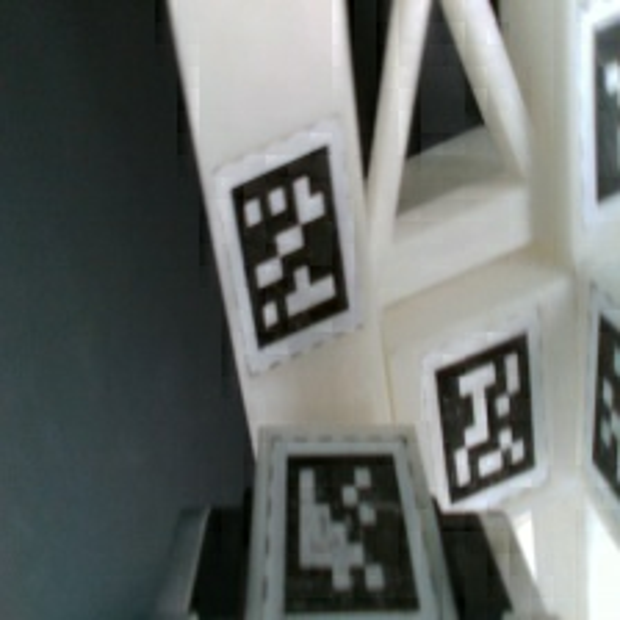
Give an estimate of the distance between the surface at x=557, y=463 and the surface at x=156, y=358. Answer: 6.3 in
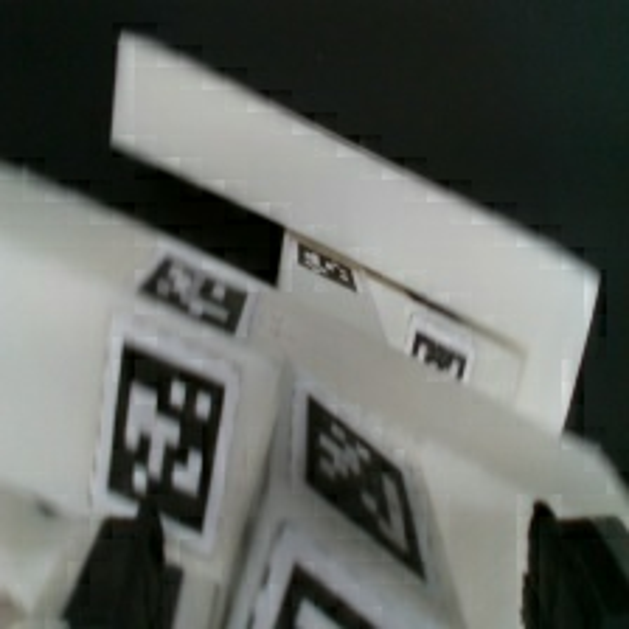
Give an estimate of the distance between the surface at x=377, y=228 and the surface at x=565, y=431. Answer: 4.3 in
